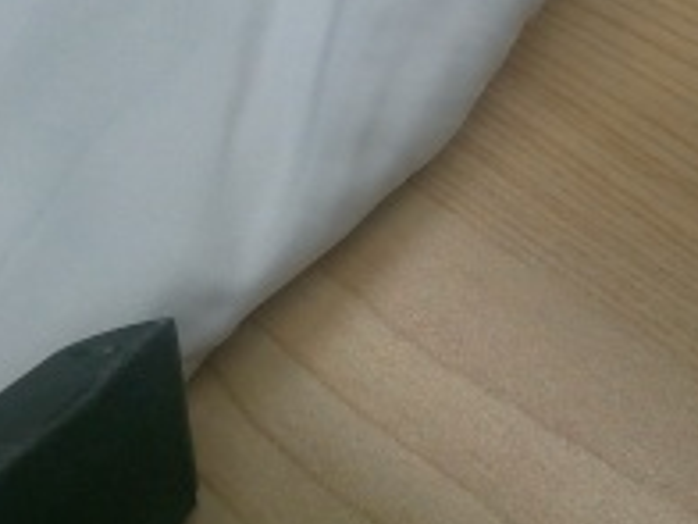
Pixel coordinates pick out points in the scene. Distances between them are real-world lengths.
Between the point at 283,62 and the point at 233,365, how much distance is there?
4.2cm

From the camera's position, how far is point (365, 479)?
96 millimetres

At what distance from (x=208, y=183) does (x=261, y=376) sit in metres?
0.026

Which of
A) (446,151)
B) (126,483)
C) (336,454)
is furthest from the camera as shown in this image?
(446,151)

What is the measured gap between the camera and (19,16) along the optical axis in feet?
0.442

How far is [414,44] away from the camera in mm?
107

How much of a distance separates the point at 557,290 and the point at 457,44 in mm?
37

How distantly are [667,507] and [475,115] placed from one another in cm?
6.6

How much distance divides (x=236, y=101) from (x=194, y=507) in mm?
52

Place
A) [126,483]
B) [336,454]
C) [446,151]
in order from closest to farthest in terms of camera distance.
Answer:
[126,483]
[336,454]
[446,151]

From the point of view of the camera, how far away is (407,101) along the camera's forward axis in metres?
0.105

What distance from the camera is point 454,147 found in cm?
11.9

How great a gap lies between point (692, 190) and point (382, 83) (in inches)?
1.87

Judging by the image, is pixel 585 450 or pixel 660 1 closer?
pixel 585 450

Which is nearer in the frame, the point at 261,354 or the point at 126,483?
the point at 126,483

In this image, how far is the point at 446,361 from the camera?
10.1 centimetres

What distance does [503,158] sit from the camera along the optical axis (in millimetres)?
116

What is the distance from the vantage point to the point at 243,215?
0.102m

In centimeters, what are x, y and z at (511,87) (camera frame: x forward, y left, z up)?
(12.3, -2.6, 2.8)

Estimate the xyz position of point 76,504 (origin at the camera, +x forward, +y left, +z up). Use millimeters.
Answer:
(68, 22, -20)

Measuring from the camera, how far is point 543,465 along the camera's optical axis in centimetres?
9.2

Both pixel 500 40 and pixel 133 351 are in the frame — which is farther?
pixel 500 40

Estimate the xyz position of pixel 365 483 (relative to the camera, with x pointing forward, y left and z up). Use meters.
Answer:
(0.095, -0.002, -0.027)
